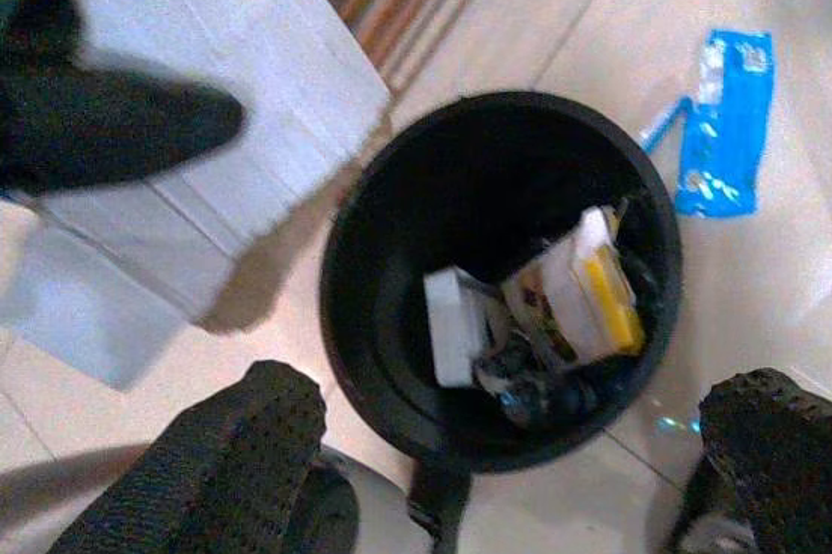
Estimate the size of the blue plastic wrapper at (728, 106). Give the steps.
True size ≈ 17.7 cm
Endpoints: (712, 216), (739, 33)
Apparent size = √((739 - 712)² + (216 - 33)²) = 185 px
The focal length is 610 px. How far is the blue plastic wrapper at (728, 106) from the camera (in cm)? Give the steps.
Depth = focal length · true size / apparent size = 610 · 17.7 / 185 = 58.4 cm
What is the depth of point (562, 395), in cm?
49.6
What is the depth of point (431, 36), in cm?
67.7
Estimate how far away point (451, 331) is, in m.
0.55
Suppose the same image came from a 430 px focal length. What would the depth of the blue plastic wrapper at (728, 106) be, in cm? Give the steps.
Depth = focal length · true size / apparent size = 430 · 17.7 / 185 = 41.1 cm
